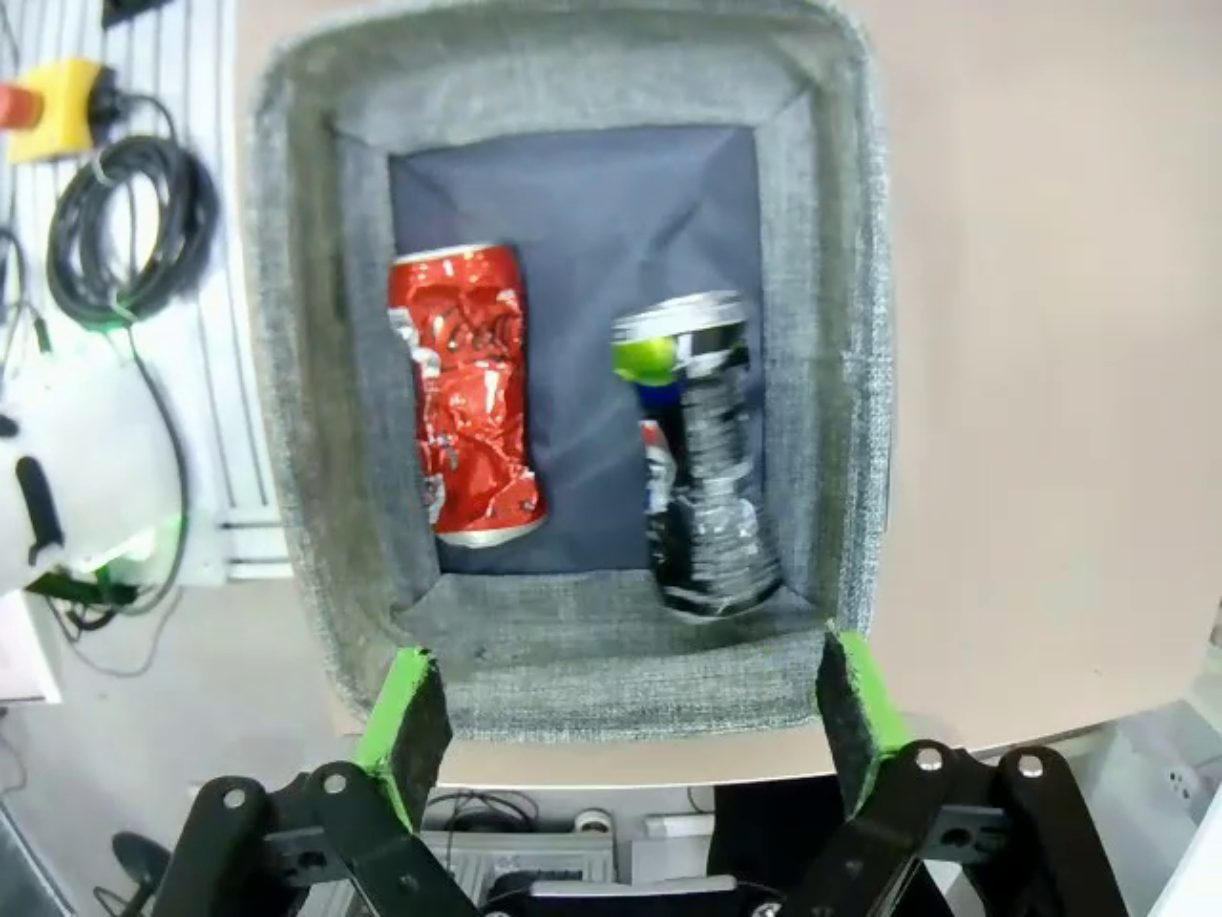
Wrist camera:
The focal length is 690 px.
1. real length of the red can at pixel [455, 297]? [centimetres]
12.4
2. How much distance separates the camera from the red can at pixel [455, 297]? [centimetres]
26.7
